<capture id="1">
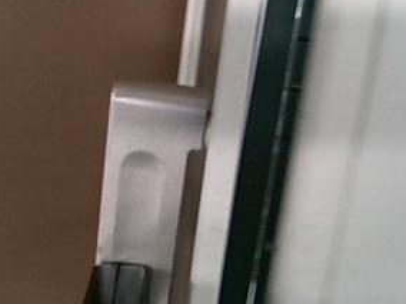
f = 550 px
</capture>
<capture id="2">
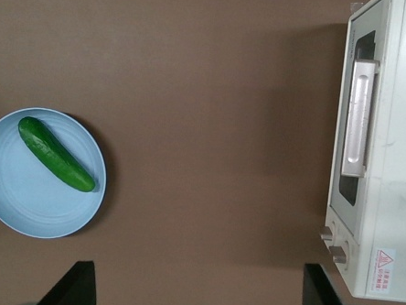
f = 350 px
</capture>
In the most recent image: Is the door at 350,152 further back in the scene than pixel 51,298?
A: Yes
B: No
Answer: A
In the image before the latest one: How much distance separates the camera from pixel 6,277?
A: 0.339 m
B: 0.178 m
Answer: A
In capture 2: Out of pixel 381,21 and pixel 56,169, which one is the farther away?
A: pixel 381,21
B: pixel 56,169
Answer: B
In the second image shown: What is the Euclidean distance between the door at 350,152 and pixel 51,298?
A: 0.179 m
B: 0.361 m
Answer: B
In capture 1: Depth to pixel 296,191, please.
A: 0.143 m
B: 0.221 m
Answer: A
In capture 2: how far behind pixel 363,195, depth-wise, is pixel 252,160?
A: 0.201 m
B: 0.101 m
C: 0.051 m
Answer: A
